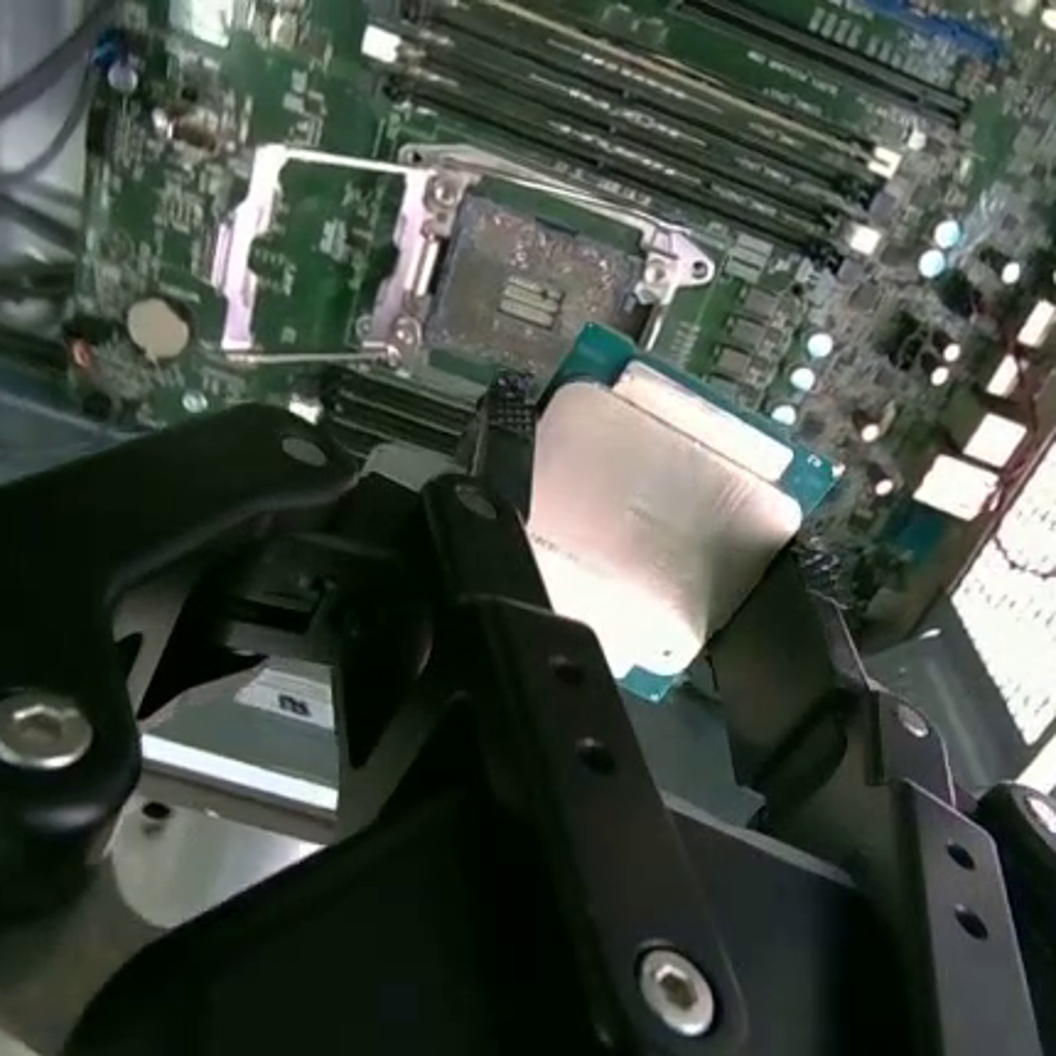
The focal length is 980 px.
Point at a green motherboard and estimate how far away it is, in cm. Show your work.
Position in the image: (359, 207)
Edge pixels: (88, 185), (1017, 279)
Size in pixels = √((1017 - 88)² + (279 - 185)²) = 934 px
Real size ≈ 29.0 cm
Depth = focal length × real size / size in pixels = 980 × 29.0 / 934 = 30.4 cm
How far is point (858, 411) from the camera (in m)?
0.330
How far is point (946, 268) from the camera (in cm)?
30.6
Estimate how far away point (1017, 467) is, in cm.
30.8
